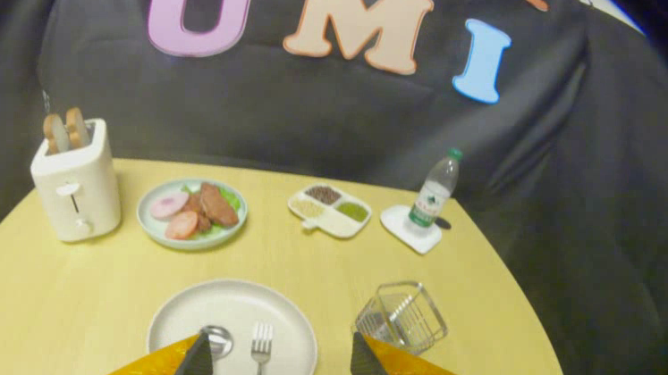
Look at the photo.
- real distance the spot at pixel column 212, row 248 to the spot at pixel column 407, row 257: 36.6 cm
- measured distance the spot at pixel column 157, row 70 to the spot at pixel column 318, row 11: 44.0 cm
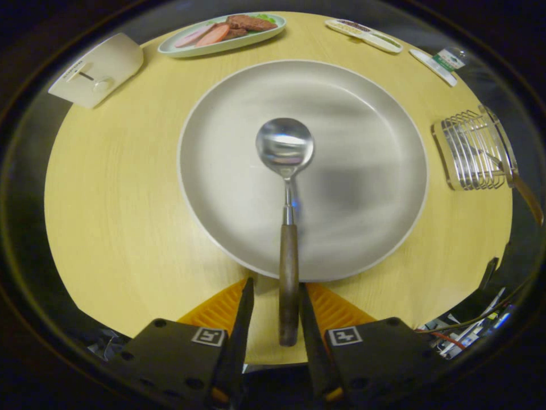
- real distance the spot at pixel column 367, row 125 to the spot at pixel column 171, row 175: 19.5 cm
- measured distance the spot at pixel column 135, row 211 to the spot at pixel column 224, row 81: 16.9 cm
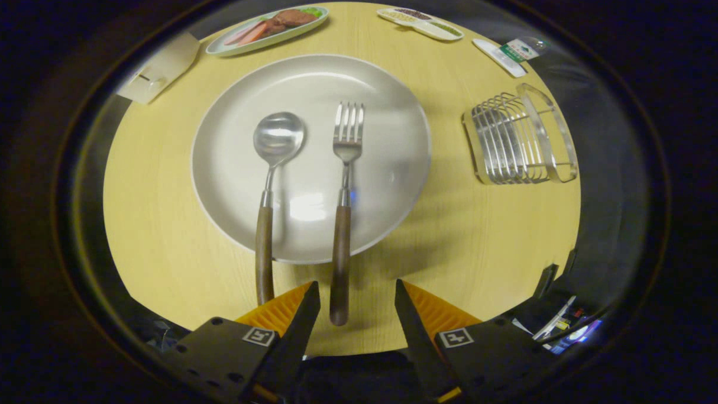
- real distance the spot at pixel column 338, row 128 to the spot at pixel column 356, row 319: 22.4 cm
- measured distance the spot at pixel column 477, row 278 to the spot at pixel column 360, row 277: 15.2 cm
